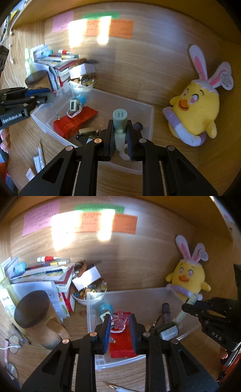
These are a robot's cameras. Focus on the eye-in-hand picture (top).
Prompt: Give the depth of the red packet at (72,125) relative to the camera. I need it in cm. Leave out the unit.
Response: 20.0

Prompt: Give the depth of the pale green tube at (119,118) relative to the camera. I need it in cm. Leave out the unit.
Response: 9.8

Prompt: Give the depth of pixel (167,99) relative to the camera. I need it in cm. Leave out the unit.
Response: 31.7

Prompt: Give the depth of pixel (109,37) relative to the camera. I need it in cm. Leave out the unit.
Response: 25.2

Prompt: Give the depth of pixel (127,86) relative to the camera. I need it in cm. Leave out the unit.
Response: 34.1

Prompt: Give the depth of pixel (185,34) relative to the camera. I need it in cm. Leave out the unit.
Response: 16.7

